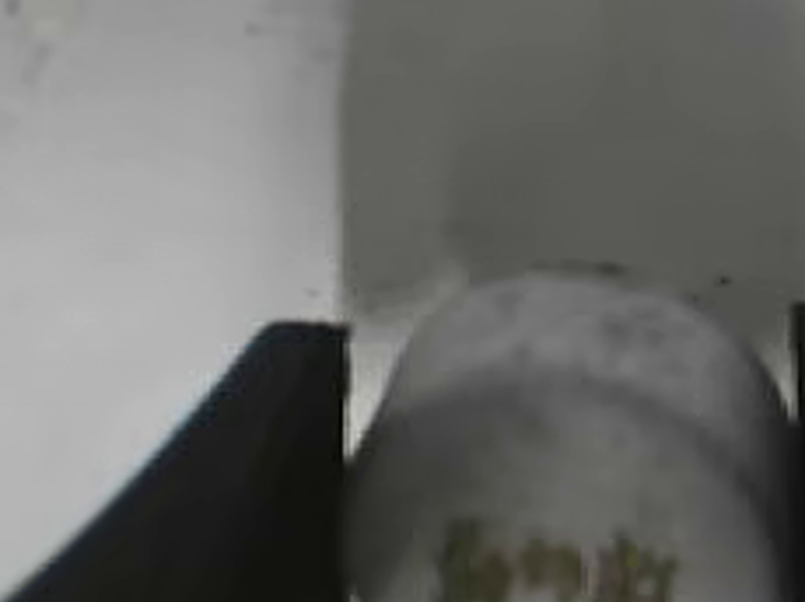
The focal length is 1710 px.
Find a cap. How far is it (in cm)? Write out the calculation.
Location: (565, 505)
Edges: (349, 505), (786, 517)
Span in pixels = sqrt((786 - 349)^2 + (517 - 505)^2) = 437 px
Real span ≈ 2.8 cm
Depth = focal length * real span / span in pixels = 1710 * 2.8 / 437 = 11.0 cm
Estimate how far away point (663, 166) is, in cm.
11.9
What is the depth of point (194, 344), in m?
0.13
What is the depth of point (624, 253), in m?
0.12
